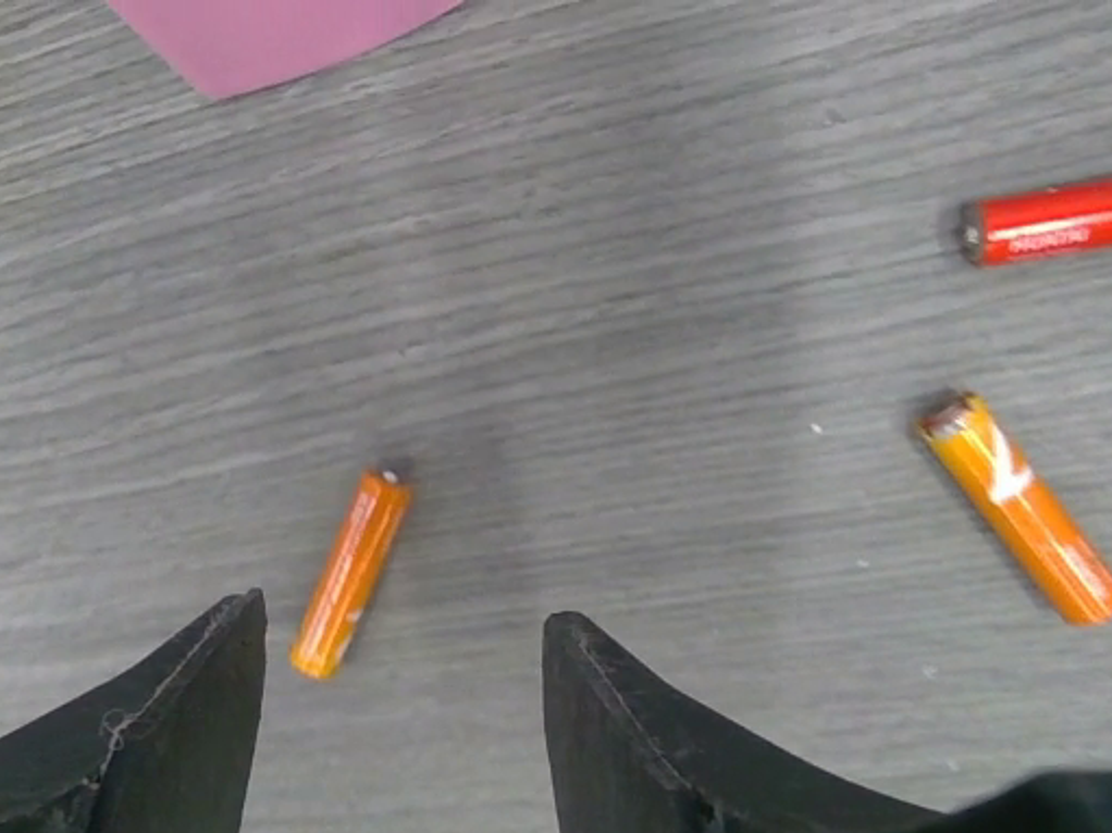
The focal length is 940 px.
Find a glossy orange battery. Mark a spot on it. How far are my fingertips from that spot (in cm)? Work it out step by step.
Where the fingertips would meet: at (399, 632), depth ≈ 14.9 cm
Glossy orange battery: at (986, 466), depth ≈ 15.2 cm
Ahead = object depth - fingertip depth = 15.2 - 14.9 = 0.3 cm
Right of the fingertips ≈ 9.5 cm
Down from the fingertips ≈ -2.6 cm
Distance = sqrt(ahead^2 + right^2 + down^2) = sqrt(0.3^2 + 9.5^2 + (-2.6)^2) = 9.9 cm
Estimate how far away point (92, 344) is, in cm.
19.1
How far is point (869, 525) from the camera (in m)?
0.17
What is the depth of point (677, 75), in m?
0.16
